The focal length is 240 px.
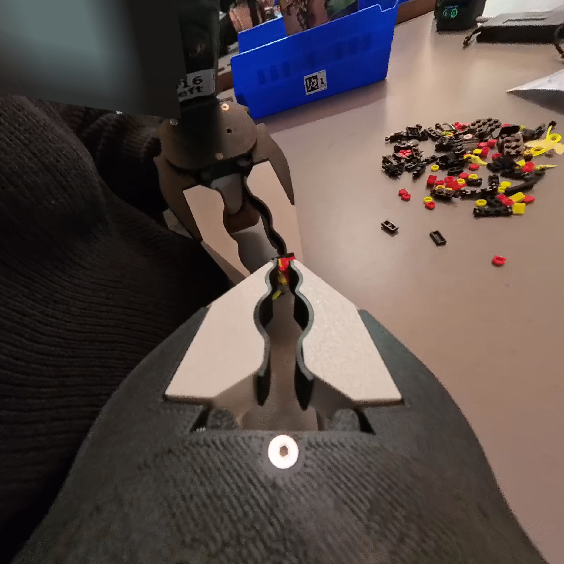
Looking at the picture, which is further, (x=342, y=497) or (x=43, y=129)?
(x=43, y=129)

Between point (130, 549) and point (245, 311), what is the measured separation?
6.4 centimetres

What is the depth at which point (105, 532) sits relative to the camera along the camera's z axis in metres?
0.04

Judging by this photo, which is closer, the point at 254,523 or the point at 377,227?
the point at 254,523

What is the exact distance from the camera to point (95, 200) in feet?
0.68

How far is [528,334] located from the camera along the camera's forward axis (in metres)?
0.16

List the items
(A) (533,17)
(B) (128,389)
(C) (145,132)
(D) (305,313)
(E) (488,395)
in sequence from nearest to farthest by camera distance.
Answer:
1. (B) (128,389)
2. (D) (305,313)
3. (E) (488,395)
4. (C) (145,132)
5. (A) (533,17)

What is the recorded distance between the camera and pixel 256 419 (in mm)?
178

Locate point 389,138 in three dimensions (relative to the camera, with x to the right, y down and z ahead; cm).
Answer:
(14.8, -19.7, 33.5)

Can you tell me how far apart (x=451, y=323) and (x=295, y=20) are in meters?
0.61

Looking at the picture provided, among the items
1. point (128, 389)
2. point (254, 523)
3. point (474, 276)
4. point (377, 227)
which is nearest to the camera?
point (254, 523)

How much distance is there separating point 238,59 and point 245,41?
8.11 inches

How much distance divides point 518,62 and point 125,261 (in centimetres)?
61.5

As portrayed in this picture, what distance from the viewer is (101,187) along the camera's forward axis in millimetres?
239

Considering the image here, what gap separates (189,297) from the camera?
0.23m

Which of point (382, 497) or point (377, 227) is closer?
point (382, 497)

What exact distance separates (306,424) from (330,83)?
0.56m

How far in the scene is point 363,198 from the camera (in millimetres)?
286

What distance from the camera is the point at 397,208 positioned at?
0.26 m

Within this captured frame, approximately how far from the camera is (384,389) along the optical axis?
6.5 centimetres

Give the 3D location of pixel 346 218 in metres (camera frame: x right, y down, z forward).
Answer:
(0.073, -0.072, 0.275)

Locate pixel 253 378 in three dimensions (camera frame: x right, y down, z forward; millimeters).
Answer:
(-8, 27, 69)

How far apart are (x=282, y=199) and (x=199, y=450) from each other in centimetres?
16.8
